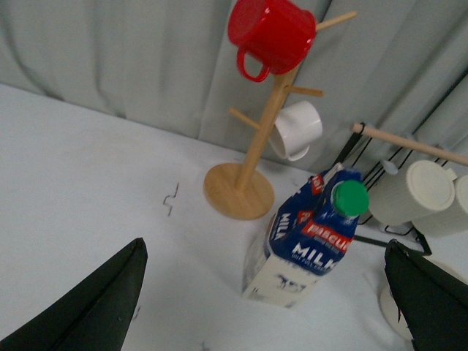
Prompt: Looking at the picture, is the red mug down or up from the wooden mug tree? Just say which.
Response: Up.

Prompt: Does the wooden mug tree lie closer to the camera than the red mug, or farther from it?
Response: Farther.

Prompt: What's the sideways direction that gets the gripper clear of the cup?
Response: Left.

Prompt: Relative to the camera, is the cup closer or farther than the red mug?
Response: Farther.

Prompt: To head to the wooden mug tree, should the cup move down or up in the image?
Response: Down.

Prompt: If the robot's other arm moved the red mug into line with this gripper, toward which side of the image would it move it?
Response: Left.

